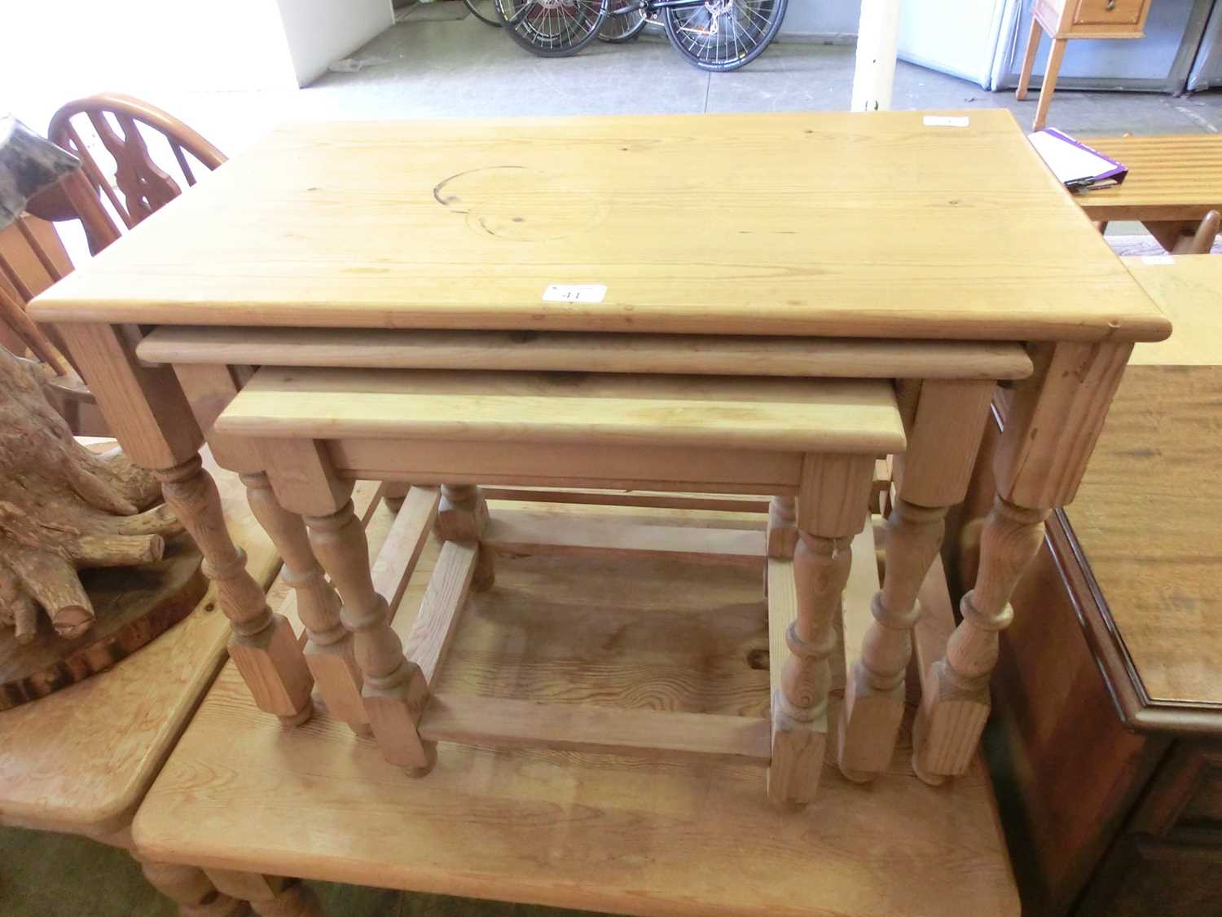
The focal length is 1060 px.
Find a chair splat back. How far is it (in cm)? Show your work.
Location: (129, 161)
Edge pixels: (44, 213), (215, 147)
Span in pixels = √((215 − 44)² + (213 − 147)²) = 183 px
Physical span ≈ 23.3 cm
Depth = focal length × physical span ÷ span in pixels = 1060 × 23.3 ÷ 183 = 135.0 cm
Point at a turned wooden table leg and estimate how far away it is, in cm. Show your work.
Location: (1016, 535)
Edge pixels: (928, 780), (1085, 344)
Span in pixels = √((1085 − 928)² + (780 − 344)²) = 463 px
Physical span ≈ 34.4 cm
Depth = focal length × physical span ÷ span in pixels = 1060 × 34.4 ÷ 463 = 78.8 cm
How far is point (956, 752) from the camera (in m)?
0.971
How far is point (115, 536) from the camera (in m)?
1.137
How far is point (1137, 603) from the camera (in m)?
0.856
